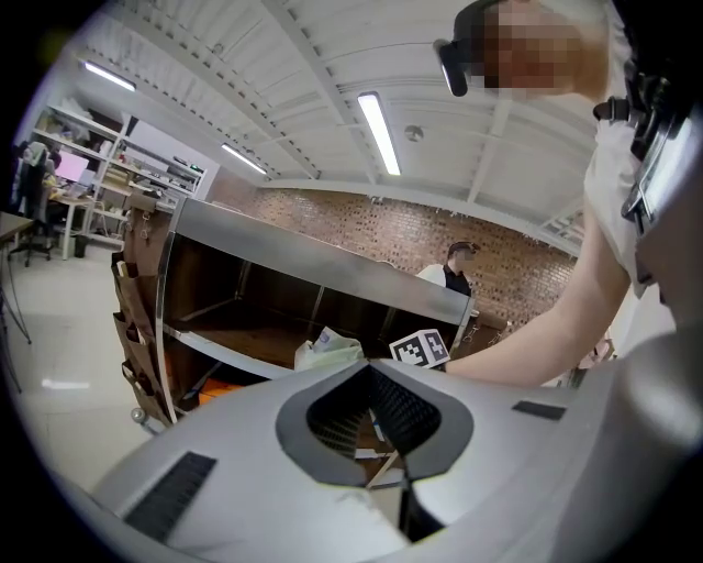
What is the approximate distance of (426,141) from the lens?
1.533m

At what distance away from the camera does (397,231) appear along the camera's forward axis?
239.5 cm

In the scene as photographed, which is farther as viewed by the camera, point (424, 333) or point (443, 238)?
point (443, 238)

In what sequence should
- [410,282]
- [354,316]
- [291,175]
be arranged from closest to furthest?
1. [410,282]
2. [354,316]
3. [291,175]

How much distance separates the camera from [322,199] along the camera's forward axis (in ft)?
9.410

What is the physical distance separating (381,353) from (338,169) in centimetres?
318.2

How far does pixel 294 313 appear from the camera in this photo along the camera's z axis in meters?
0.698

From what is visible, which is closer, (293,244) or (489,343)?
(293,244)

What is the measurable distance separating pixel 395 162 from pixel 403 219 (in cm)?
88.9

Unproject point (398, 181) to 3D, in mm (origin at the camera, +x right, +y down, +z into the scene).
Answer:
(668, -1603, 2470)

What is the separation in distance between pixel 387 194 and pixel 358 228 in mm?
730

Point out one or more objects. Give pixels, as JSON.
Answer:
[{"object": "plastic bag", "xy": [327, 350]}]

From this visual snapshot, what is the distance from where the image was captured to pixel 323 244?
306mm

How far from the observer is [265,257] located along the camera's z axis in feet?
0.952

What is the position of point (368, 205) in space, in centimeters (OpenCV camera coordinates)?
(17.9, -121.5, 258.1)

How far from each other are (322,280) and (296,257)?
67 mm

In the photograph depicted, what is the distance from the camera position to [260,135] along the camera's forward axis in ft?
6.439

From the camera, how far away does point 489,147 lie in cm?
110.2
